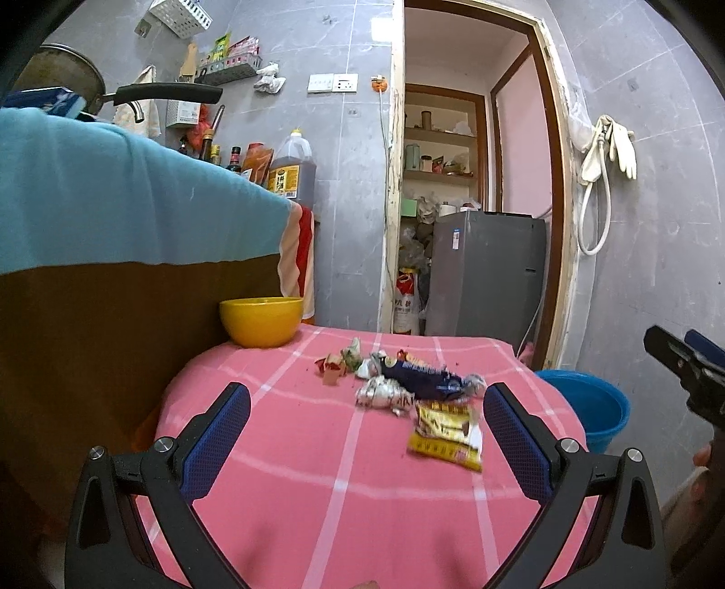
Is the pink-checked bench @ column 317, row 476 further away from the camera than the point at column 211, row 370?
No
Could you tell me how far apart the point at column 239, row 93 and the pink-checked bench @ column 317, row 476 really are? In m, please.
1.176m
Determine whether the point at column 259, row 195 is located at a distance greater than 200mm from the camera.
Yes
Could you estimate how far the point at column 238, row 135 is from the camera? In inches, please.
31.0in
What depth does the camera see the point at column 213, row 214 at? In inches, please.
10.7in
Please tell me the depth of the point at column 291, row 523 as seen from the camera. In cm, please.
13.6cm
